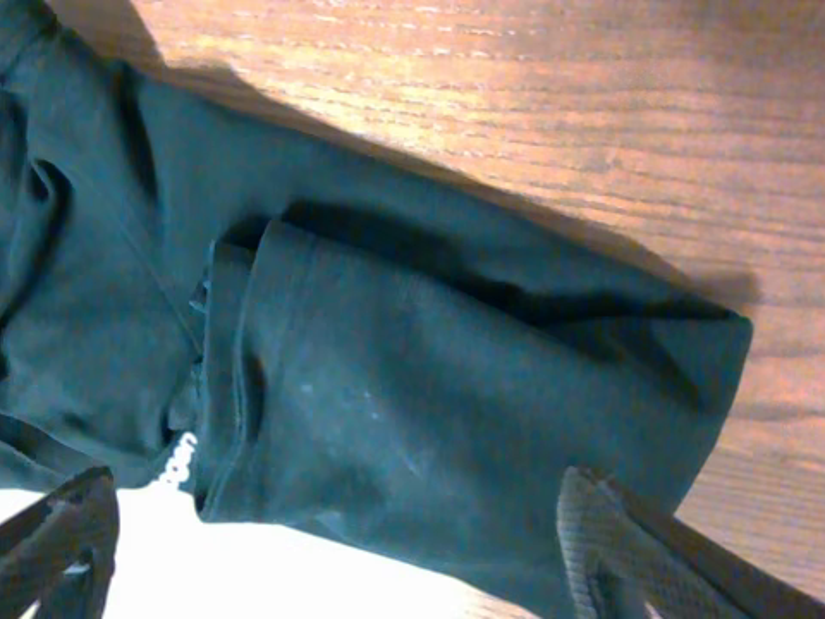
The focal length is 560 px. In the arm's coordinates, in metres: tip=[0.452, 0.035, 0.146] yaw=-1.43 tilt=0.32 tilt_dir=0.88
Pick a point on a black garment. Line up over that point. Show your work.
Black garment: pixel (421, 355)
Where the gripper would land: (404, 343)
Error right in the image ≈ 0.007 m
Error up in the image ≈ -0.004 m
Image right, in the arm's axes = (cos(yaw), sin(yaw)) = (cos(-1.43), sin(-1.43)) = (0.140, -0.990)
Image up, in the arm's axes = (-sin(yaw), cos(yaw)) = (0.990, 0.140)
Move = error right × image right + error up × image up = 0.007 × (0.140, -0.990) + (-0.004) × (0.990, 0.140) = (-0.003, -0.007) m
Target = tip + move = (0.452, 0.035) + (-0.003, -0.007) = (0.449, 0.028) m
Distance to move = √((-0.003)² + (-0.007)²) = 0.008 m
Lined up before the move (within 0.02 m)? 0.008 < 0.02, so yes
